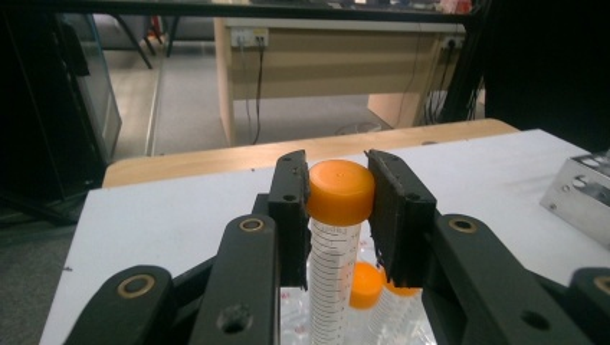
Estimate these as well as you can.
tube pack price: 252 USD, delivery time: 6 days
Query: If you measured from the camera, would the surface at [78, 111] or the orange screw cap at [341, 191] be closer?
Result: The orange screw cap at [341, 191]
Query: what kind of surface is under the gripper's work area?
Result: It's a table with a white top sheet and a light wood edge.
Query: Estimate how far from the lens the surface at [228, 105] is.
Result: 1.61 m
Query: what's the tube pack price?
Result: The tube pack price is 252 USD.
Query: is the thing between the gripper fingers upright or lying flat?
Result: It's being held upright.
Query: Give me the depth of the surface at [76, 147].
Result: 1.24 m
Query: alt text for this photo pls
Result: Robot gripper holding an orange-capped tube
